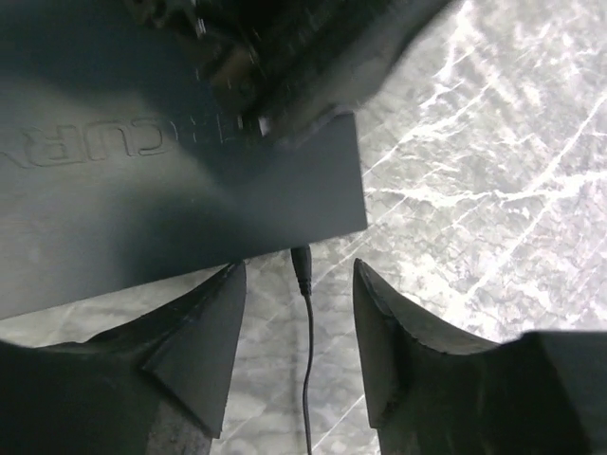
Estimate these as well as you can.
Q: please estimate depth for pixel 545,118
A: About 24.4 cm.
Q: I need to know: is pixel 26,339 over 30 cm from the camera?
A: No
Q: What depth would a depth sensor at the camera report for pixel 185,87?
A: 12.5 cm.
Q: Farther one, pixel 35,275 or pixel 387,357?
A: Pixel 35,275 is farther.
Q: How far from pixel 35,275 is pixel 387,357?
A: Roughly 10.7 cm in a straight line.
